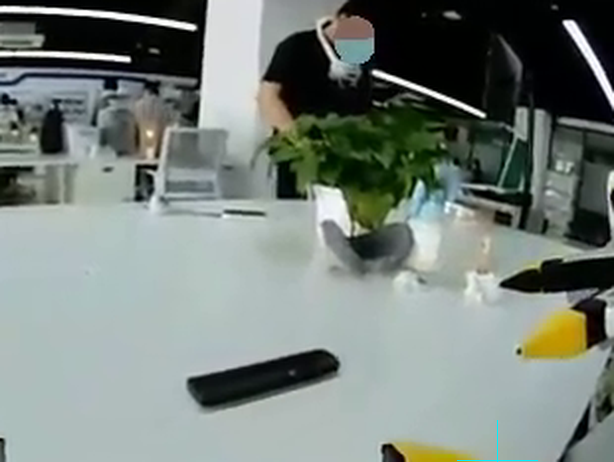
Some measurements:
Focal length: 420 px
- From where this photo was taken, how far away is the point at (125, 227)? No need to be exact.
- 0.85 m, roughly.
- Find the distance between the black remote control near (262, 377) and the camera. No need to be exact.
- Depth: 0.35 m.
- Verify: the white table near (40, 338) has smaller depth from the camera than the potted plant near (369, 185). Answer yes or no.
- Yes.
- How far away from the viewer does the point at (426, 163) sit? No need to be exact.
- It's about 0.76 m away.
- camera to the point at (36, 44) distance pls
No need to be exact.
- It's 3.98 m away.
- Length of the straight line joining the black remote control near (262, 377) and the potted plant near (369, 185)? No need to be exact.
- Looks like 0.51 m.
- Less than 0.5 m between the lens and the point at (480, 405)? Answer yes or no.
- Yes.
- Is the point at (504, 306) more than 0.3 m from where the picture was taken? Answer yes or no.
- Yes.
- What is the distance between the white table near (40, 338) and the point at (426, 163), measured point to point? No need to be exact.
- Around 0.68 m.
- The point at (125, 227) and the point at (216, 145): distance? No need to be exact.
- Somewhere around 1.83 m.
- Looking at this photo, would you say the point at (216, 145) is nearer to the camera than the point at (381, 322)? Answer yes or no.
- No.
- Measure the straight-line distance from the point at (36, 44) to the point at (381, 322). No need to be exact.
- Approximately 5.36 m.
